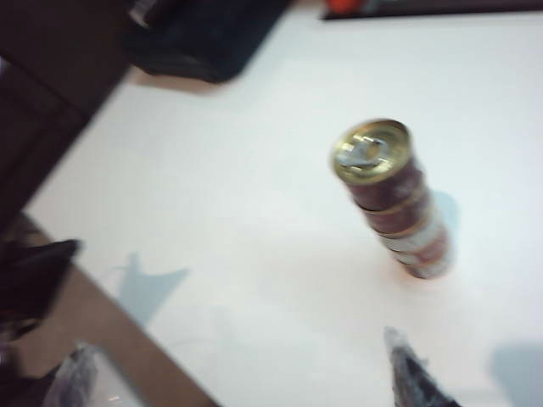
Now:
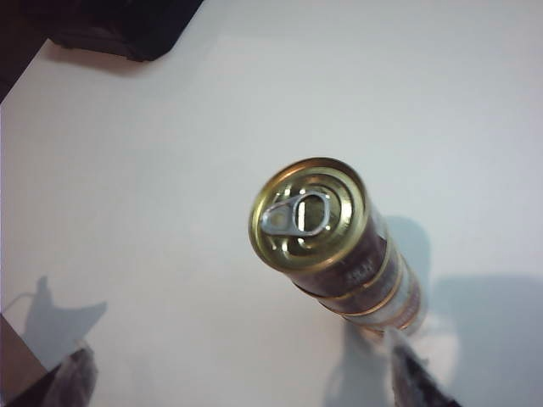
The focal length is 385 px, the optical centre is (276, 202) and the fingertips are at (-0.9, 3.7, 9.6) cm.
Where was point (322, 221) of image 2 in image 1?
[379, 154]
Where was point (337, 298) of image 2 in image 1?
[386, 212]
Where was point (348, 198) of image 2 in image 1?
[397, 143]
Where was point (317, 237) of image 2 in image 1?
[375, 166]
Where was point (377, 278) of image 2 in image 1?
[415, 199]
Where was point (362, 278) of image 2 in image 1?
[405, 193]
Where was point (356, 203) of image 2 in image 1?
[403, 145]
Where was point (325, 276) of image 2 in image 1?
[380, 189]
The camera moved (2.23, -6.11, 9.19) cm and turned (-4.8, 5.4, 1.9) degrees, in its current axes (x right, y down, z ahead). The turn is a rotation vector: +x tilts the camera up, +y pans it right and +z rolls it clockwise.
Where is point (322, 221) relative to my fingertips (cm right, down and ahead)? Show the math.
In image 1: (379, 154)
Lens distortion: small
Corrected for the turn = (379, 154) rotated by (4.8, -5.4, -1.9) degrees = (340, 119)
Disparity in y = 119 − 221 = -102 px
Pixels from centre = 119 − 202 = -83 px
Depth = (focal length × move down − pixels from centre × move ahead) / disparity = (385 × (-6.11) − (-83) × 9.19) / (-102) = (-2352.35 − (-762.77)) / (-102) = -1589.58 / (-102) = 15.6 cm
Right of the camera = (x − centre x) × depth / focal length = (322 − 276) × 15.6 / 385 = 1.9 cm
Down from the camera = (y − centre y) × depth / focal length = (221 − 202) × 15.6 / 385 = 0.8 cm
Offset = (right, down, depth) − fingertips = (1.9, 0.8, 15.6) − (-0.9, 3.7, 9.6) = (2.8, -2.9, 6.0) cm
If I closed now, would that point be between the fingertips? no
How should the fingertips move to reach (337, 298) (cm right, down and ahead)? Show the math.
In image 1: (386, 212)
Lens distortion: small
Corrected for the turn = (386, 212) rotated by (4.8, -5.4, -1.9) degrees = (348, 177)
Disparity in y = 177 − 298 = -121 px
Pixels from centre = 177 − 202 = -25 px
Depth = (focal length × move down − pixels from centre × move ahead) / disparity = (385 × (-6.11) − (-25) × 9.19) / (-121) = (-2352.35 − (-229.75)) / (-121) = -2122.6 / (-121) = 17.5 cm
Right of the camera = (x − centre x) × depth / focal length = (337 − 276) × 17.5 / 385 = 2.8 cm
Down from the camera = (y − centre y) × depth / focal length = (298 − 202) × 17.5 / 385 = 4.4 cm
Offset = (right, down, depth) − fingertips = (2.8, 4.4, 17.5) − (-0.9, 3.7, 9.6) = (3.7, 0.7, 7.9) cm
If I closed now, would that point be between the fingertips? no
